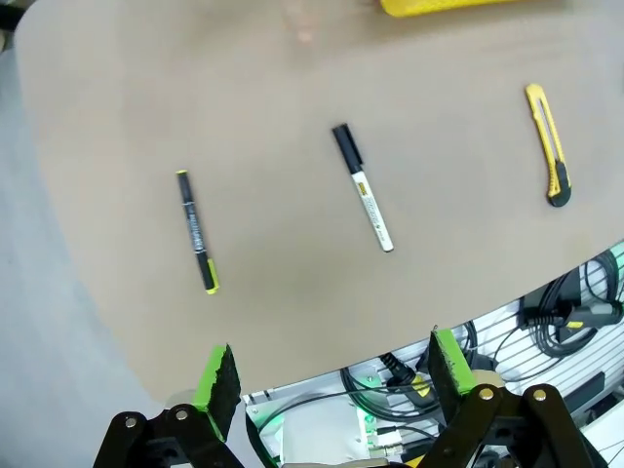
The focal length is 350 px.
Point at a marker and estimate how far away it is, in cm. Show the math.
Pixel: (341, 132)
Edges: (338, 125), (391, 250)
Apparent size = √((391 - 338)² + (250 - 125)²) = 136 px
True size ≈ 13.6 cm
Depth = focal length × true size / apparent size = 350 × 13.6 / 136 = 35.0 cm
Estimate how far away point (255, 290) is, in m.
0.372
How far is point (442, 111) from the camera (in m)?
0.328
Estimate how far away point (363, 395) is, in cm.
54.3
